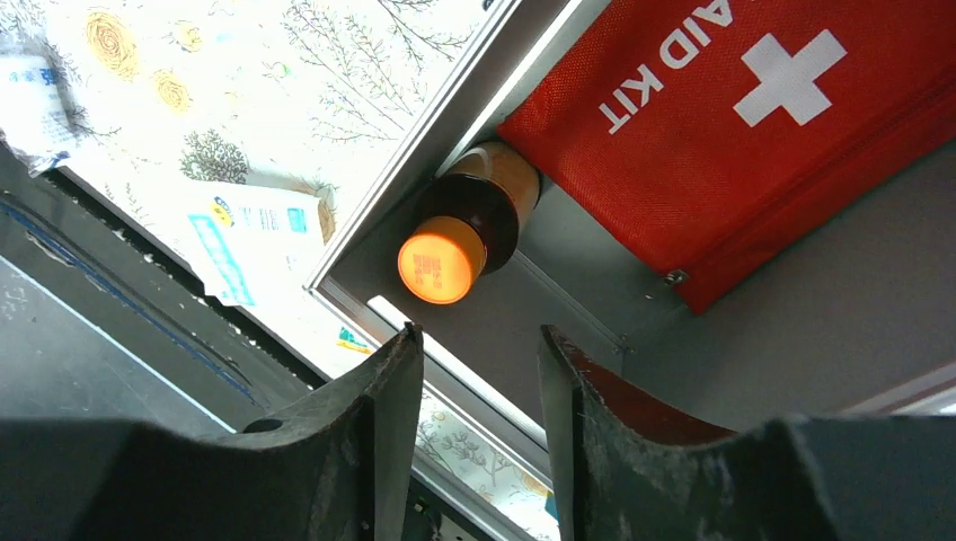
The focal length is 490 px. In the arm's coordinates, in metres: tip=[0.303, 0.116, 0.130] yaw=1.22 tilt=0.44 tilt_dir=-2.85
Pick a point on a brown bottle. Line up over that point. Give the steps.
Brown bottle: at (478, 207)
Going straight down, the gripper lands at: (539, 212)
Error right in the image ≈ -0.016 m
Error up in the image ≈ 0.020 m
Image right, in the arm's axes = (cos(yaw), sin(yaw)) = (cos(1.22), sin(1.22)) = (0.344, 0.939)
Image up, in the arm's axes = (-sin(yaw), cos(yaw)) = (-0.939, 0.344)
Move = error right × image right + error up × image up = -0.016 × (0.344, 0.939) + 0.020 × (-0.939, 0.344) = (-0.024, -0.008) m
Target = tip + move = (0.303, 0.116) + (-0.024, -0.008) = (0.279, 0.108) m
Length of the move = √((-0.024)² + (-0.008)²) = 0.025 m
Lined up to begin with (within 0.02 m)? 0.025 ≥ 0.02, so no
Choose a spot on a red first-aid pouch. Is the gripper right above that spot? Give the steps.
Red first-aid pouch: at (767, 125)
Going straight down, the gripper lands at: (539, 212)
Error right in the image ≈ 0.087 m
Error up in the image ≈ 0.047 m
Image right, in the arm's axes = (cos(yaw), sin(yaw)) = (cos(1.22), sin(1.22)) = (0.344, 0.939)
Image up, in the arm's axes = (-sin(yaw), cos(yaw)) = (-0.939, 0.344)
Move = error right × image right + error up × image up = 0.087 × (0.344, 0.939) + 0.047 × (-0.939, 0.344) = (-0.014, 0.098) m
Target = tip + move = (0.303, 0.116) + (-0.014, 0.098) = (0.289, 0.214) m
Length of the move = √((-0.014)² + 0.098²) = 0.099 m
Lined up (within 0.02 m)? 0.099 ≥ 0.02, so no
